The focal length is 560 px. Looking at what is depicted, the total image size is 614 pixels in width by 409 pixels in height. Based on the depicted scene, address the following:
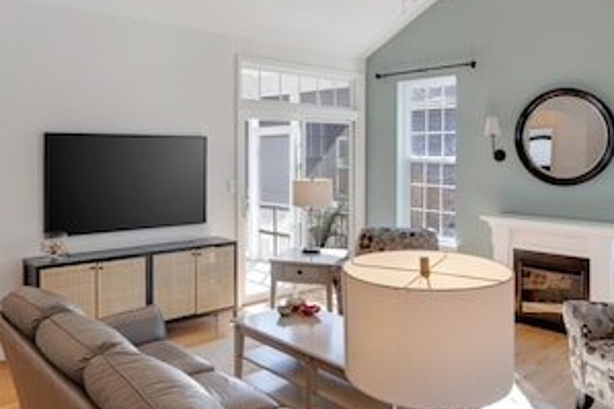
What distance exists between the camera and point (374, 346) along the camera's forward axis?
46.6 inches

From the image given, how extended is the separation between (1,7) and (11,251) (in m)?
1.76

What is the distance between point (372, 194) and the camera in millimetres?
6382

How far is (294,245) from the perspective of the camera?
18.9 ft

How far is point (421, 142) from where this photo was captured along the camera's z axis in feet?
19.7

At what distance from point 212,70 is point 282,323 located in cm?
261

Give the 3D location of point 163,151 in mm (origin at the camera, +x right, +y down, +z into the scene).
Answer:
(-1224, -474, 4714)

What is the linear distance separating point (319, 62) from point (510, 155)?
2.15 metres

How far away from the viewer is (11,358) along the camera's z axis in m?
2.40

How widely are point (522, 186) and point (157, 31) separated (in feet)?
11.7

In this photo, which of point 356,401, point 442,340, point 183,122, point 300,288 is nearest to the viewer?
point 442,340

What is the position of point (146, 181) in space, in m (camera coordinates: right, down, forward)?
(-1.33, -0.21, 4.64)

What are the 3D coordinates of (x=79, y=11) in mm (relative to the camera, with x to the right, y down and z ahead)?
(-1773, -1513, 4202)

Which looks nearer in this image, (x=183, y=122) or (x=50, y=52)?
(x=50, y=52)

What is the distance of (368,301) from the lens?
1.18m

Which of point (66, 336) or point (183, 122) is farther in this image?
point (183, 122)

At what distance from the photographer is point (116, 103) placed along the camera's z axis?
4484 mm

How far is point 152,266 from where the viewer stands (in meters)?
4.46

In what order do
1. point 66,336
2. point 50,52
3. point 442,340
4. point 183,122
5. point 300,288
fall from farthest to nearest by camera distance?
point 300,288
point 183,122
point 50,52
point 66,336
point 442,340

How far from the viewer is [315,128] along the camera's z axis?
19.5 ft

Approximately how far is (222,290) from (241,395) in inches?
92.9

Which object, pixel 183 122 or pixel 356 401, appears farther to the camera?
pixel 183 122

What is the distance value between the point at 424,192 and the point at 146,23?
3293 millimetres
